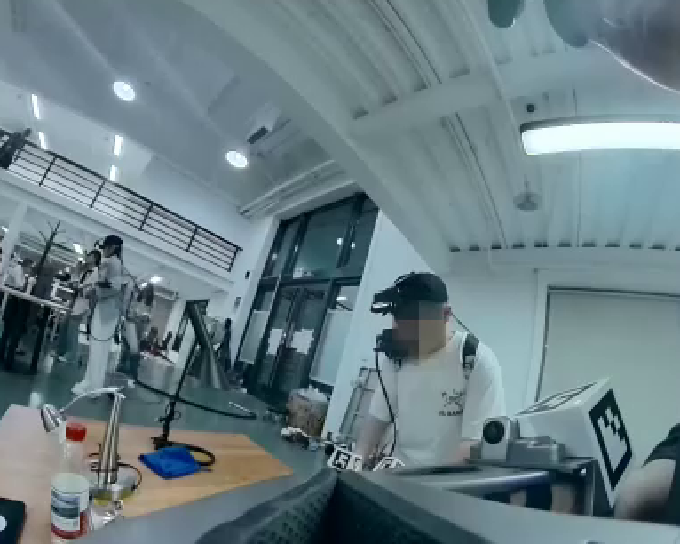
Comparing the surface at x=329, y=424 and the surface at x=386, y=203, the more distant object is the surface at x=329, y=424.
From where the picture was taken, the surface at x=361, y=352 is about 3.31 metres away.
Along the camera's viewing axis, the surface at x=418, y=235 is 2.64 metres out.
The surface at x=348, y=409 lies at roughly 3.01 metres from the camera.
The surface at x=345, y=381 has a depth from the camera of 3.24 metres.
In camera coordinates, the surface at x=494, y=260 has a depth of 2.74 metres.
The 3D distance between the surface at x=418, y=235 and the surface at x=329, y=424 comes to 2.50 metres.
